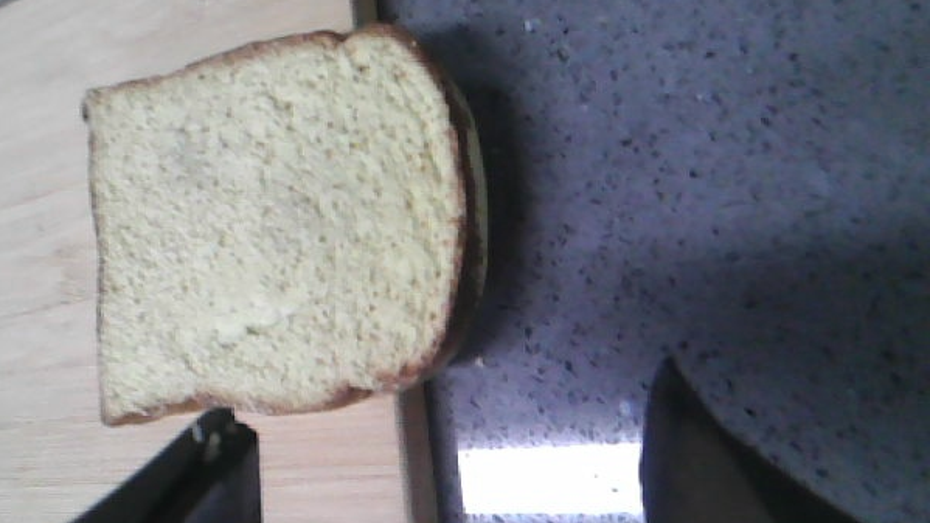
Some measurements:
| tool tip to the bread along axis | 0.122 m |
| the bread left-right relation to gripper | Left |
